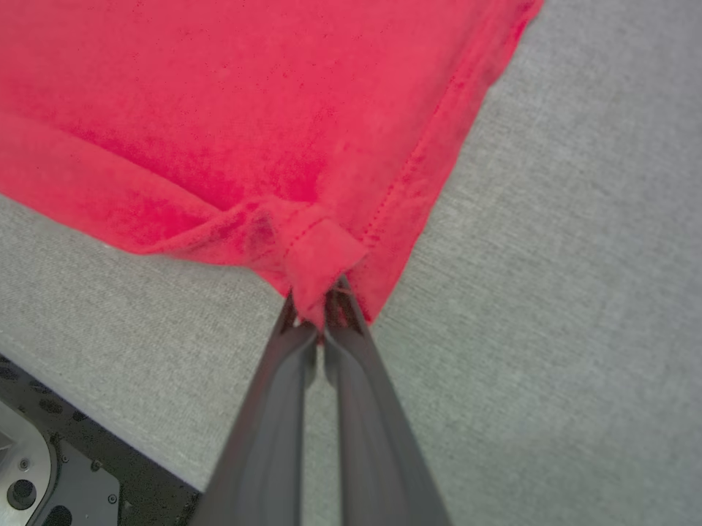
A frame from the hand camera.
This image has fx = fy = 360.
is the point at (385,239) closer than 20 cm to the camera
Answer yes or no.
Yes.
distance from camera to the point at (205,447), in centimetres? Round it.
About 13 cm.
What's the spatial distance between the point at (364,126) and the point at (510,500), in centimetres? Round it.
About 14 cm.
I'd like the distance from the camera to the point at (488,308). Use centimetres. Round it.
About 13 cm.
